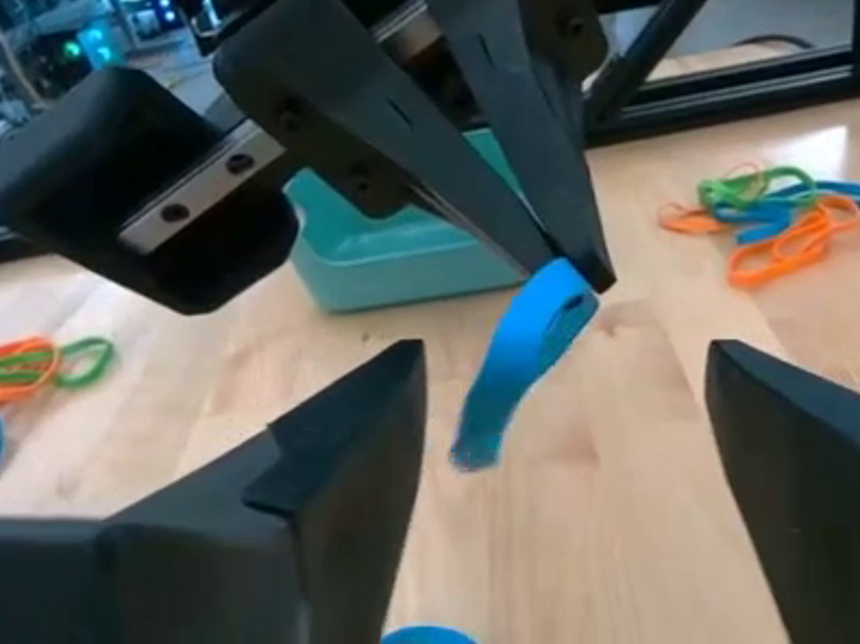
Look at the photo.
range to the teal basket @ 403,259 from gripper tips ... 11 inches
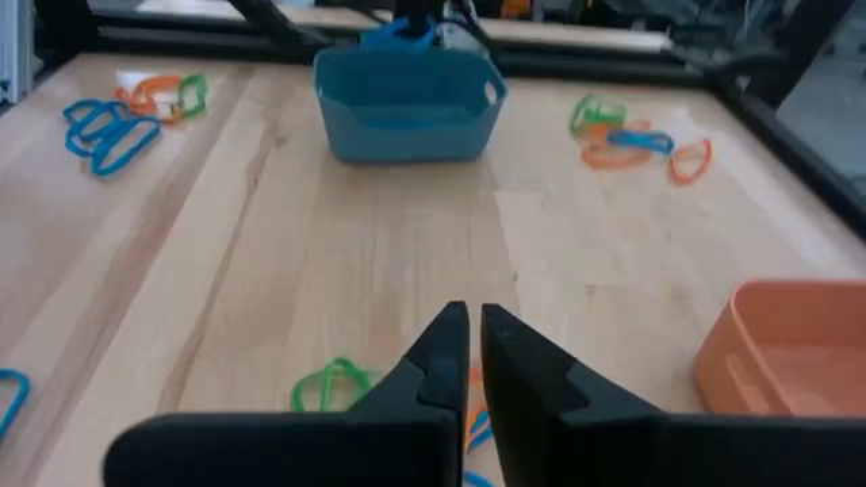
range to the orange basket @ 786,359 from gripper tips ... 10 inches
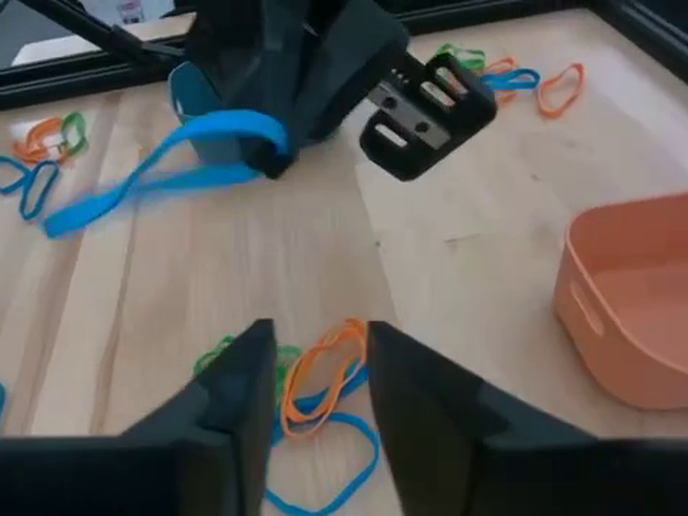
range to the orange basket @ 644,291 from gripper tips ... 11 inches
